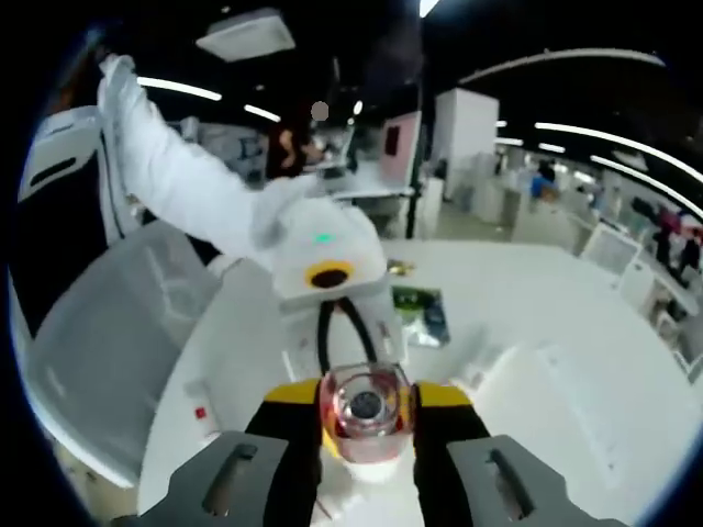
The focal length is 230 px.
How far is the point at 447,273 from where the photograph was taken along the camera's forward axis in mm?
511

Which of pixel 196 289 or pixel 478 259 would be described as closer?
pixel 196 289

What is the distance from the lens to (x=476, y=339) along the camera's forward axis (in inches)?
13.16

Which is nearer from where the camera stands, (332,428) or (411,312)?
(332,428)

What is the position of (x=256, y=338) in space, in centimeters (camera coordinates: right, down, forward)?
(-16.8, 9.8, 32.0)

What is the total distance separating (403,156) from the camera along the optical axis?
2.169 feet

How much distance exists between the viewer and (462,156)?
351.0 cm

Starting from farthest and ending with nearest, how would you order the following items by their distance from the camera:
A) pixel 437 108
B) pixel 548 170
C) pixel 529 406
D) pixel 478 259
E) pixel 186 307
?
pixel 437 108
pixel 548 170
pixel 478 259
pixel 186 307
pixel 529 406

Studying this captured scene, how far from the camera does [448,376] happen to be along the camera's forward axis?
0.278 metres

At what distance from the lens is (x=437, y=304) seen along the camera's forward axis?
1.340 ft

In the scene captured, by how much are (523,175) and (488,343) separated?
3.122 meters

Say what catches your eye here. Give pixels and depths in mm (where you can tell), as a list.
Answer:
- grey chair (99, 362)
- cap (365, 408): 86 mm

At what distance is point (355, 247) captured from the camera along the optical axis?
124mm

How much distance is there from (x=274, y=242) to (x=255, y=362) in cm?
22.0

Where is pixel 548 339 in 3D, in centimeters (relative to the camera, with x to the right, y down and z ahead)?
(33.6, 12.0, 32.2)

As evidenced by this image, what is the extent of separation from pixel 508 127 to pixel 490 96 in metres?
0.793

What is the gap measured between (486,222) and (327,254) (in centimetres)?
385.6

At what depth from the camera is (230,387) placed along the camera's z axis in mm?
240
